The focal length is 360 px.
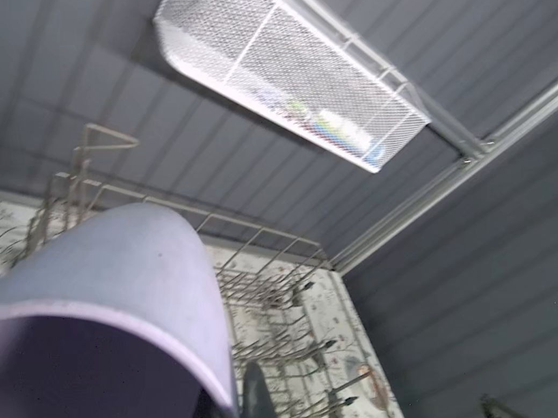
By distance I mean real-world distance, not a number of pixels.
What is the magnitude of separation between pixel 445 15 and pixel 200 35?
0.430 metres

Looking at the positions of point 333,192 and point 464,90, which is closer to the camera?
point 464,90

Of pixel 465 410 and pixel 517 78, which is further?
pixel 465 410

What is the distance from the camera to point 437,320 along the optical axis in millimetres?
903

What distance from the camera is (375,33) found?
55.6 cm

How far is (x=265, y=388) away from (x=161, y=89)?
1.606 feet

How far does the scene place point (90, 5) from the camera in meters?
0.385

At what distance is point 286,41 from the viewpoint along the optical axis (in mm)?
373

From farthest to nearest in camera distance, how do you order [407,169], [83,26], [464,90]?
[407,169] > [464,90] > [83,26]

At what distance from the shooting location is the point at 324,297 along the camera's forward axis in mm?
933

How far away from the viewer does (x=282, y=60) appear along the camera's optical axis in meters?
0.389

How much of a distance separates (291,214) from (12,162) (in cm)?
56.3

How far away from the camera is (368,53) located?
54.7 centimetres

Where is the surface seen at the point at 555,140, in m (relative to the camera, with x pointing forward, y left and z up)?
(0.804, -0.551, 0.134)

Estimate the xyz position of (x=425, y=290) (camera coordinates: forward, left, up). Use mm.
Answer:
(933, -340, -177)

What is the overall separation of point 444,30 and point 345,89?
265mm

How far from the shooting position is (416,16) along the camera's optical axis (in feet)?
1.840

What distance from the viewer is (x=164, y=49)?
340mm

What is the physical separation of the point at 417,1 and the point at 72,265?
606 millimetres

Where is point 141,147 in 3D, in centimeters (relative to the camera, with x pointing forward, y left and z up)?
(56.5, 22.8, 9.4)

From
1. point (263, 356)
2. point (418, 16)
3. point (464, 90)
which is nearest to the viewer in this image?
point (418, 16)

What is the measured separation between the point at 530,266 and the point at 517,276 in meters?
0.029

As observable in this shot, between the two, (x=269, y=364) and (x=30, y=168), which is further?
(x=269, y=364)
